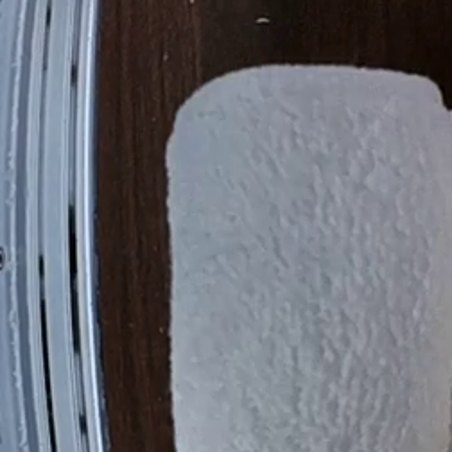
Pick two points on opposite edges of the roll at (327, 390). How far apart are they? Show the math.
Physical size ~ 3.9 cm
Edges: (171, 390), (451, 390)
Size in the image = 451 - 171 = 280 px
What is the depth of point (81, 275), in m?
0.198
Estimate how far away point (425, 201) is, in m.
0.075
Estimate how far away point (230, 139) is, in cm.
7.6
